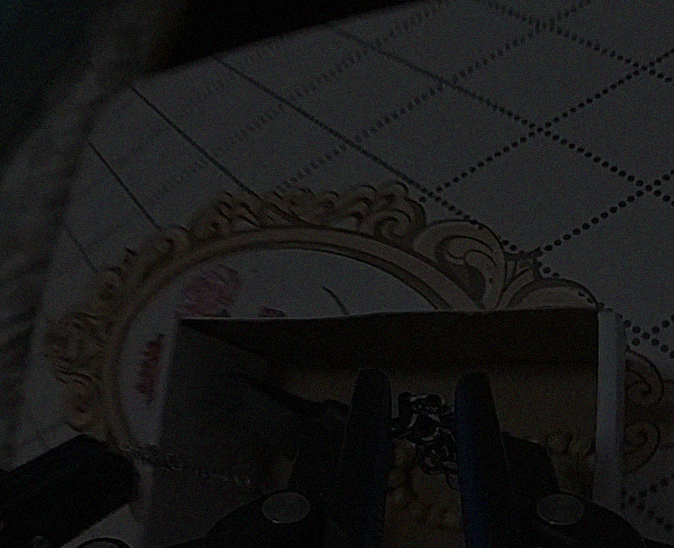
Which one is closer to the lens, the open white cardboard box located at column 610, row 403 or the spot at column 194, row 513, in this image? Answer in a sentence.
Checking the open white cardboard box located at column 610, row 403 against the spot at column 194, row 513, the one with less depth is the open white cardboard box located at column 610, row 403.
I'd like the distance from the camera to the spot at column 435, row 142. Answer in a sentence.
The z-distance from the camera to the spot at column 435, row 142 is 307 mm.
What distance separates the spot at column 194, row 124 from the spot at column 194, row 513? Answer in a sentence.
The direct distance between the spot at column 194, row 124 and the spot at column 194, row 513 works out to 262 mm.
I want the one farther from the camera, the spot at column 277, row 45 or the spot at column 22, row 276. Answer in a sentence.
Between the spot at column 277, row 45 and the spot at column 22, row 276, the more distant from the lens is the spot at column 22, row 276.
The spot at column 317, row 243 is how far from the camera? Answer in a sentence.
From the look of it, the spot at column 317, row 243 is 323 mm from the camera.
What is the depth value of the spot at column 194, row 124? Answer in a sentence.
The spot at column 194, row 124 has a depth from the camera of 410 mm.
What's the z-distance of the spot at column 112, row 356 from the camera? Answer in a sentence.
The distance from the camera to the spot at column 112, row 356 is 374 mm.
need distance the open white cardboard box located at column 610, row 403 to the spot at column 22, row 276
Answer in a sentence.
The real-world distance between the open white cardboard box located at column 610, row 403 and the spot at column 22, row 276 is approximately 468 mm.
